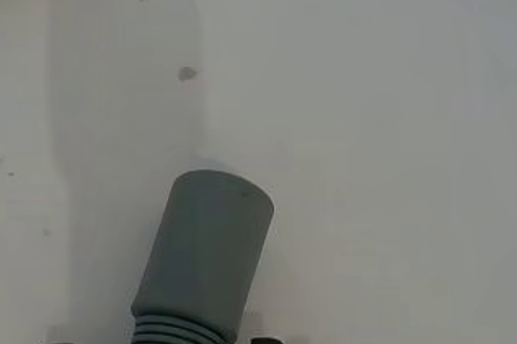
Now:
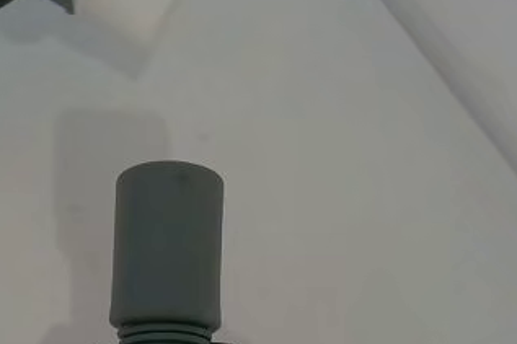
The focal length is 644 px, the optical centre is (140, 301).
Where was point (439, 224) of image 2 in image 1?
[498, 10]
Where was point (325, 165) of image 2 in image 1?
out of view
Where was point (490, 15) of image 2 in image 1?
out of view
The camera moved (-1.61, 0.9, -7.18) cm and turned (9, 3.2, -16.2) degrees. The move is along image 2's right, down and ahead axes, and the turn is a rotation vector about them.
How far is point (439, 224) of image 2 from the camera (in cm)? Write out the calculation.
In image 1: (498, 10)
Lens distortion: too large to triangulate
Depth by eye ≈ 30.0 cm
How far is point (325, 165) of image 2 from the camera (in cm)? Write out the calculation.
In image 1: out of view, so can't triangulate
Depth by eye ≈ 30.2 cm
